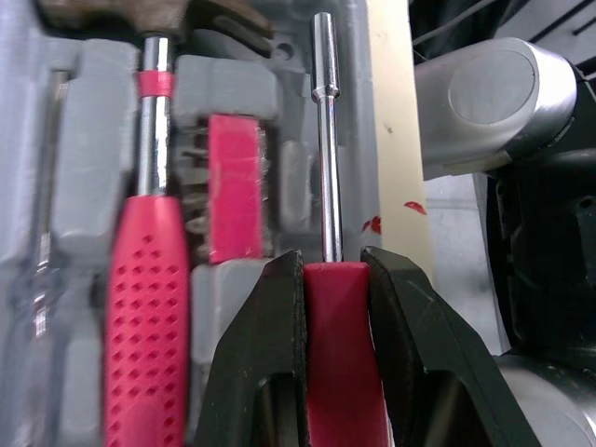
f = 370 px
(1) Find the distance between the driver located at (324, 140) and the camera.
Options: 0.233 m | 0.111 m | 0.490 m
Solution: 0.111 m
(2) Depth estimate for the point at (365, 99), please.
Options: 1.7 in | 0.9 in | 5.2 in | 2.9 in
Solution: 5.2 in
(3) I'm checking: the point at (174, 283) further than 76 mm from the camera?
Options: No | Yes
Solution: Yes
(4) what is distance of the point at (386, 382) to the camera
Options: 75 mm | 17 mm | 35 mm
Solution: 75 mm
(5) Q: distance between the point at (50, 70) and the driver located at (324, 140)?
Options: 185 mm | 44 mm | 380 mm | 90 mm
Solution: 90 mm
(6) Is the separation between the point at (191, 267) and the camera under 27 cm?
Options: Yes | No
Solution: Yes
